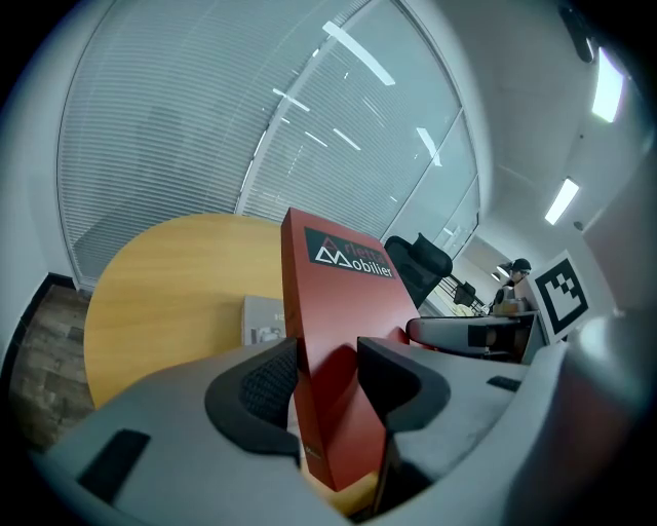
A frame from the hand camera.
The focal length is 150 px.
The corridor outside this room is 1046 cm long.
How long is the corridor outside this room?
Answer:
1046 cm
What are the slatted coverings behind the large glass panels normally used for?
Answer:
They are used to block light and give privacy.
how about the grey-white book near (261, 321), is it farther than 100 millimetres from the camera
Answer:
Yes.
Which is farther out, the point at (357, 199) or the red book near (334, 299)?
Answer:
The point at (357, 199).
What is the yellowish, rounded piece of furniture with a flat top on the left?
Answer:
A table
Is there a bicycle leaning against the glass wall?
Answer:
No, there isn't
